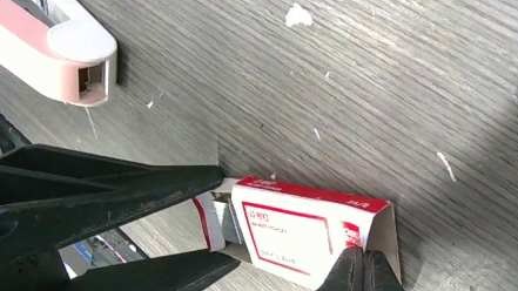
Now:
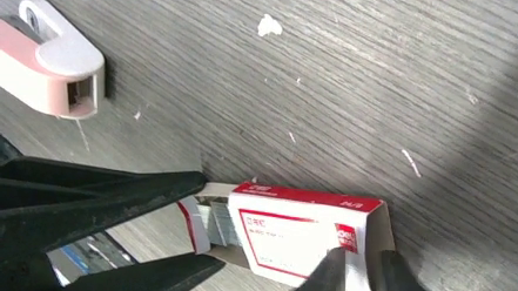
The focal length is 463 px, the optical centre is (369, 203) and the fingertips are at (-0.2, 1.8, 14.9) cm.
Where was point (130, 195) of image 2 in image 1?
[147, 189]
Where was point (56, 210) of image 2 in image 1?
[71, 204]
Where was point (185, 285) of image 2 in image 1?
[199, 284]
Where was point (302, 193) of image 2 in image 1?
[312, 190]
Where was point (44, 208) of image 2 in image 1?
[57, 201]
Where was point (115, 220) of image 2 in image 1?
[131, 215]
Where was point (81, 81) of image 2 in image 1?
[93, 67]
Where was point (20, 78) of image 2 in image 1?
[30, 62]
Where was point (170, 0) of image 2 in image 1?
out of view
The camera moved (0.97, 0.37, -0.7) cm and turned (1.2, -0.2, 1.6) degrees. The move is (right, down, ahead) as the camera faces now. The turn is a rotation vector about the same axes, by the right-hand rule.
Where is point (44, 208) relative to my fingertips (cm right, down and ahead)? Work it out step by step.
In image 1: (57, 201)
Lens distortion: too large to triangulate
Depth ≈ 15.8 cm
Right of the camera ≈ -11.3 cm
Down from the camera ≈ 0.2 cm
From the fingertips = (right, down, depth) − fingertips = (-11.3, 0.2, 15.8) − (-0.2, 1.8, 14.9) = (-11.1, -1.6, 0.9) cm
Between the fingers? no
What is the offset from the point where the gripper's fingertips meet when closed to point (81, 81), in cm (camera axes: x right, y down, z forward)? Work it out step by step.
In image 1: (93, 67)
Lens distortion: small
Without the rotation = (93, 67) rotated by (-1.2, 0.2, -1.6) degrees = (93, 85)
Parallax in x = 93 − 81 = 12 px
Pixels from centre = 93 − 369 = -276 px
Depth = (focal length × move right − pixels from centre × move ahead) ÷ parallax = (463 × 0.97 − (-276) × (-0.7)) ÷ 12 = (449.11 − 193.2) ÷ 12 = 255.91 ÷ 12 = 21.3 cm
Right of the camera ≈ -13.4 cm
Down from the camera ≈ -5.7 cm
From the fingertips = (right, down, depth) − fingertips = (-13.4, -5.7, 21.3) − (-0.2, 1.8, 14.9) = (-13.2, -7.5, 6.4) cm
Between the fingers? no
